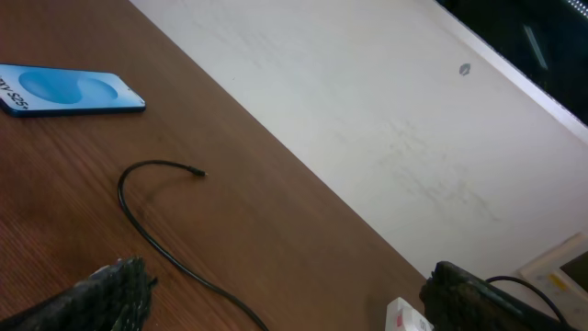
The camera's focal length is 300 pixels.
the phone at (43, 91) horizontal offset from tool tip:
Left 26.8 centimetres
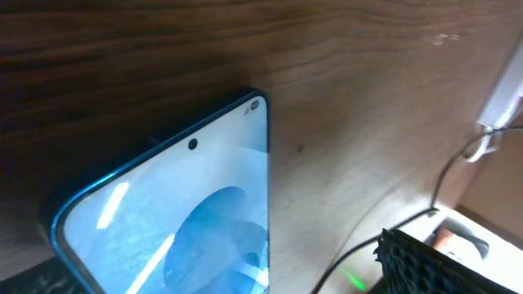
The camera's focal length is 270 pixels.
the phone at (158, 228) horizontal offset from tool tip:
Left 3.4 centimetres
